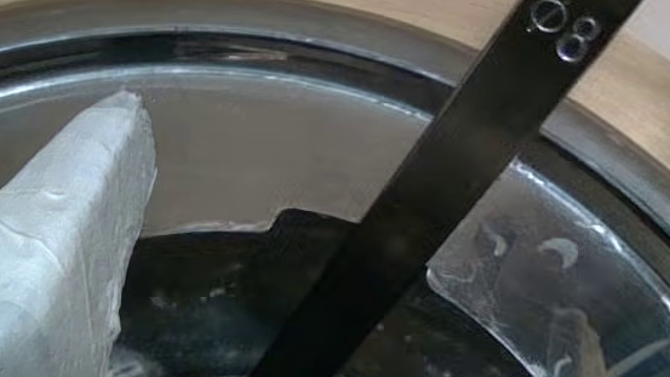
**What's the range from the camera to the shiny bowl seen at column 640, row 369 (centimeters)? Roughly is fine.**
15 cm

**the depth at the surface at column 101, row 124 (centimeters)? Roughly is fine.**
12 cm

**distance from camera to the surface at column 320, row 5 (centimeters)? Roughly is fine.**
18 cm

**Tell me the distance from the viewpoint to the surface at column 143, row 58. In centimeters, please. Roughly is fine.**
17 cm

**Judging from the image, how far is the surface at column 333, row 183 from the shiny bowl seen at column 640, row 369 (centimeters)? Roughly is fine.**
7 cm

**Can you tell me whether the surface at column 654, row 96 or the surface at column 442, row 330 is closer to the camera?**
the surface at column 442, row 330

